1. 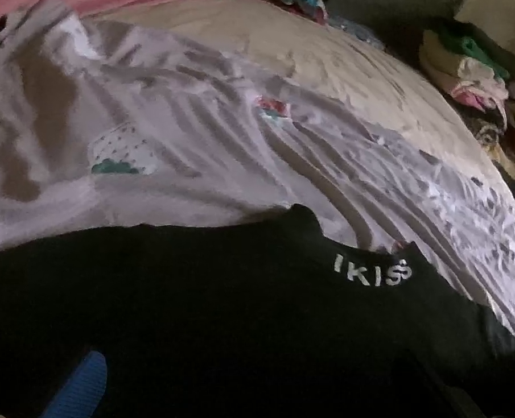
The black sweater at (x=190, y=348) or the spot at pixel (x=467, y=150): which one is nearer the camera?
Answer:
the black sweater at (x=190, y=348)
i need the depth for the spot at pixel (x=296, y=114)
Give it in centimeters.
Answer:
48.1 centimeters
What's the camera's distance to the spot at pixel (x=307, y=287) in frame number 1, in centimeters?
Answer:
23.5 centimeters
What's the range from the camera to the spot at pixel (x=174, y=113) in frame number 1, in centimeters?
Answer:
33.6 centimeters
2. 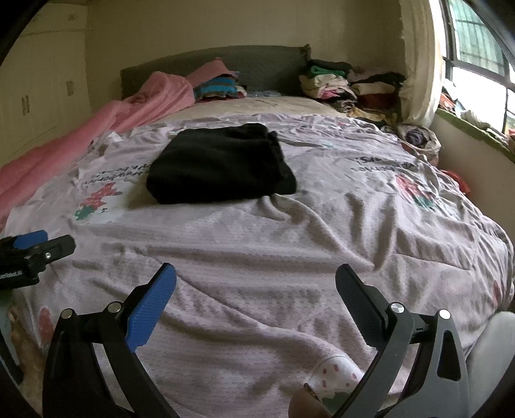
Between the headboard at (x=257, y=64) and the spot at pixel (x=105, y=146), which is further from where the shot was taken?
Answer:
the headboard at (x=257, y=64)
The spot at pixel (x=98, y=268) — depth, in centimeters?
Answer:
15.7 centimeters
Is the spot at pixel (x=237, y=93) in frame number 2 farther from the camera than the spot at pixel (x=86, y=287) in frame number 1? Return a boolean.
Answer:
true
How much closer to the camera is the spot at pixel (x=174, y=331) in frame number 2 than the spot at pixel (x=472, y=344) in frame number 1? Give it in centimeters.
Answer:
15.0 centimeters
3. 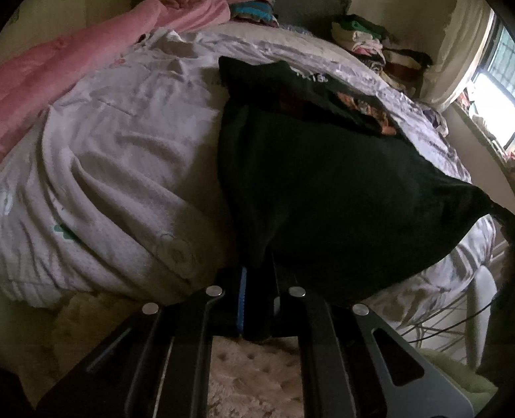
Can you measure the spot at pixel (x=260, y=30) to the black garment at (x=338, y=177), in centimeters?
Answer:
128.1 centimeters
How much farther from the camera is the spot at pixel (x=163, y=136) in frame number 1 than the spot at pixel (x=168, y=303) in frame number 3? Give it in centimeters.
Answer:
18.0 centimeters
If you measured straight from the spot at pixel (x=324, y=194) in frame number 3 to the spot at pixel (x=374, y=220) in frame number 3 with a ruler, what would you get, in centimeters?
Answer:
6.0 centimeters
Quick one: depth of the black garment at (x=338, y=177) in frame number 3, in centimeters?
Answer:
19.3 centimeters
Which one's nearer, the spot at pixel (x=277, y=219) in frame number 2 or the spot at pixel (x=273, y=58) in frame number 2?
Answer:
the spot at pixel (x=277, y=219) in frame number 2
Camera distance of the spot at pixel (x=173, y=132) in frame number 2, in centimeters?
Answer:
59.5 centimeters
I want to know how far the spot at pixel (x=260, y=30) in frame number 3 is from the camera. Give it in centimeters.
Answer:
90.1 centimeters
